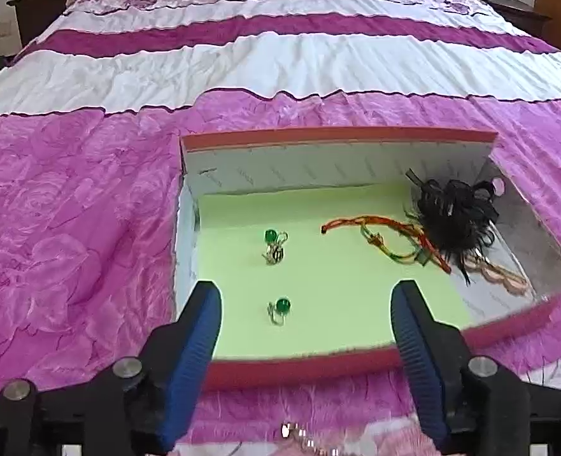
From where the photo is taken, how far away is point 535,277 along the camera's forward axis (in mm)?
275

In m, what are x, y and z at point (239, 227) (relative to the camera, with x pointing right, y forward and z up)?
(-0.034, 0.328, 0.001)

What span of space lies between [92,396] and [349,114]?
1.472 feet

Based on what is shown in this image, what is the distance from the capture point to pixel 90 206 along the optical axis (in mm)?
321

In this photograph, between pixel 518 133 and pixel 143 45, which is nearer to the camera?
pixel 518 133

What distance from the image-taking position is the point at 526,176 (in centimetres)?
38.3

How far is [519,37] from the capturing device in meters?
0.94

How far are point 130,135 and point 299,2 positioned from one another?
2.464 ft

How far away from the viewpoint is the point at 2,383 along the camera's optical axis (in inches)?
8.13

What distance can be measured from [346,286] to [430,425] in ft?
0.72

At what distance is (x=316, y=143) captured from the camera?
0.972ft

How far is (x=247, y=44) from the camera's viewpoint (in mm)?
639

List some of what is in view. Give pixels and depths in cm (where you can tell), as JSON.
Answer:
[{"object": "woven cord bracelet", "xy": [374, 235]}, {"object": "earrings", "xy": [272, 235], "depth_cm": 31.5}, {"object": "frilly black fabric hair tie", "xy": [458, 213]}, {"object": "quilted cloth bedspread", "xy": [66, 248], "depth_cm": 28.6}, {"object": "cardboard tray", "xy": [340, 138], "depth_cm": 29.5}]

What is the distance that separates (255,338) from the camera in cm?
25.6

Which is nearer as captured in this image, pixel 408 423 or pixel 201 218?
pixel 408 423

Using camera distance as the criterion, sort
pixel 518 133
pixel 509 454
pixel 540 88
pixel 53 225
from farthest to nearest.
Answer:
pixel 540 88, pixel 518 133, pixel 53 225, pixel 509 454

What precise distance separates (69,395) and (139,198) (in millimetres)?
275

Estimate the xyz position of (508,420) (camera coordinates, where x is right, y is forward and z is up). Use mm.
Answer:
(41, 57, -37)
